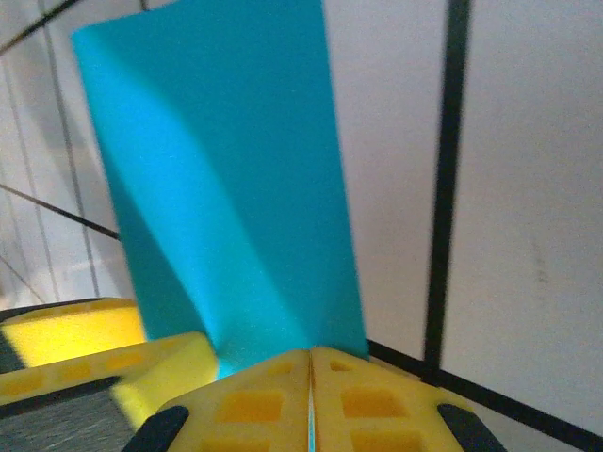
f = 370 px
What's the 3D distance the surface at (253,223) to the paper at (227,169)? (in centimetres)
1.7 cm

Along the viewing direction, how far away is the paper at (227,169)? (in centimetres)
10.2 cm

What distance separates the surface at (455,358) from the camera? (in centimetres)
7.0 cm

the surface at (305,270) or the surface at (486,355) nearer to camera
The surface at (486,355)

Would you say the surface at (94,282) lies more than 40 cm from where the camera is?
No

